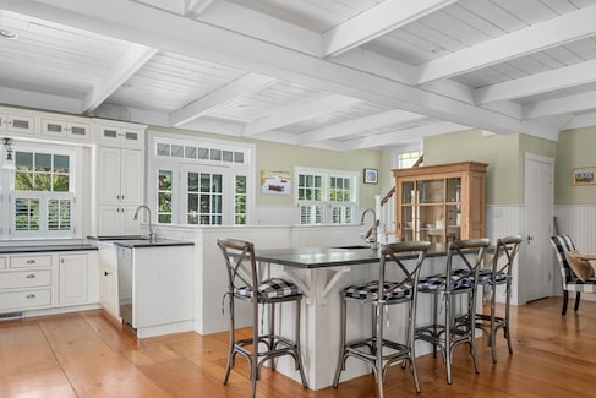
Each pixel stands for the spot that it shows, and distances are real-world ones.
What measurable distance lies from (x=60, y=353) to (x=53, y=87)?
3096 millimetres

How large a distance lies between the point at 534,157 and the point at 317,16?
4.13 metres

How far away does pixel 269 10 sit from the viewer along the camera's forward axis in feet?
10.0

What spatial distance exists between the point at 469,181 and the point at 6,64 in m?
5.34

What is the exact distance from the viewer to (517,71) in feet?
14.1

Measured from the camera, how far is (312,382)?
2.82m

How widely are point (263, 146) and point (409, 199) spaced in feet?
8.34

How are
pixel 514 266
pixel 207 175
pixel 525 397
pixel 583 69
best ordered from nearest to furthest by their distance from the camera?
pixel 525 397
pixel 583 69
pixel 514 266
pixel 207 175

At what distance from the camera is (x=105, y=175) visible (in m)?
5.47

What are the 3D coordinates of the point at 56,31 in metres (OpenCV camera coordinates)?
(-1.92, -1.34, 3.58)

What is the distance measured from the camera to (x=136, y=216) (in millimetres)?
5516

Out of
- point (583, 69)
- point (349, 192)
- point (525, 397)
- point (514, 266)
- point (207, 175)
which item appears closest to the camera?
point (525, 397)

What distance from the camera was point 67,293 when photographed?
501cm

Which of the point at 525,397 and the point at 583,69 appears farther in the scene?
the point at 583,69

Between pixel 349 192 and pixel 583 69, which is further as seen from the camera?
pixel 349 192

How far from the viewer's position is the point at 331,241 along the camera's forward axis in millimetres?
5050

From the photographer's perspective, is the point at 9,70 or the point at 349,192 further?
the point at 349,192

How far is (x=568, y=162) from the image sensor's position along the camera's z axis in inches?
240

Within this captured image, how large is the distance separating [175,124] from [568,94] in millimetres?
5005

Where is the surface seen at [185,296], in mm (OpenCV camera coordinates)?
(-1092, 955, 4231)

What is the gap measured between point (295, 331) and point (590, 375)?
85.4 inches

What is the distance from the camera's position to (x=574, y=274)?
512cm

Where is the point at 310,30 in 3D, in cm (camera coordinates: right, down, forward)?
(10, -128, 334)
